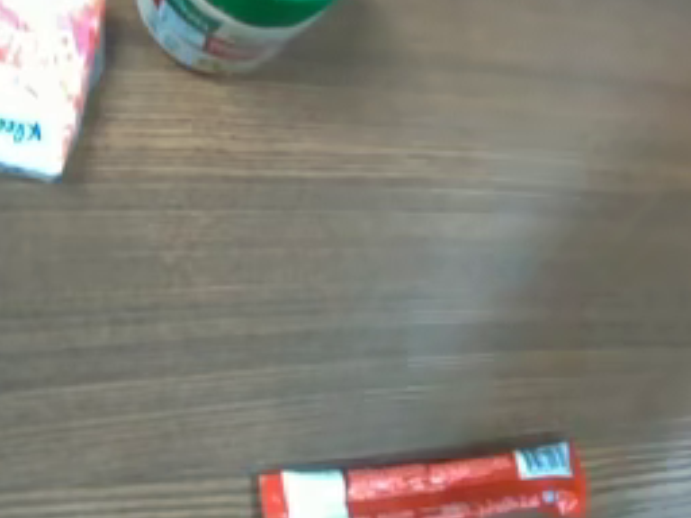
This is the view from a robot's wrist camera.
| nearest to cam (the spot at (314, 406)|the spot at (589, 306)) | The spot at (314, 406). |
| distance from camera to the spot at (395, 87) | 39.6 centimeters. |
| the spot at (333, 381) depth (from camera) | 36.6 centimeters. |
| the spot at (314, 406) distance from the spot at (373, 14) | 17.6 centimeters. |
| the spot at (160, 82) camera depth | 34.9 centimeters. |
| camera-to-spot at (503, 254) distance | 41.0 centimeters. |
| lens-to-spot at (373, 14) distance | 39.5 centimeters. |
